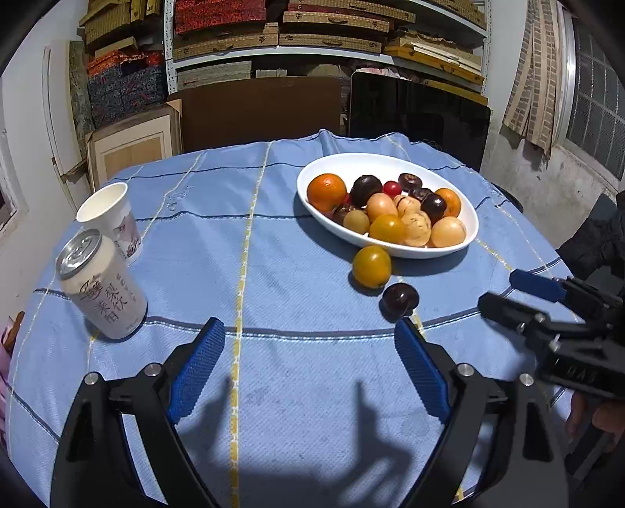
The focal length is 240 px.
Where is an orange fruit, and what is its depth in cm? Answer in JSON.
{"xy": [326, 191], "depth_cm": 25.0}
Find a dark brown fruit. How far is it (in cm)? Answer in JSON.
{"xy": [367, 184], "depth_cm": 25.8}
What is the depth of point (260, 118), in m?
1.056
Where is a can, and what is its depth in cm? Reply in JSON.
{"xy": [113, 290], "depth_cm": 14.4}
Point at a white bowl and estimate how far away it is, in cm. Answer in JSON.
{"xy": [350, 166], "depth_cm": 38.0}
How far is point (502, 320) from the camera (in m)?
0.110
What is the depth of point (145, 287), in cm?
21.3
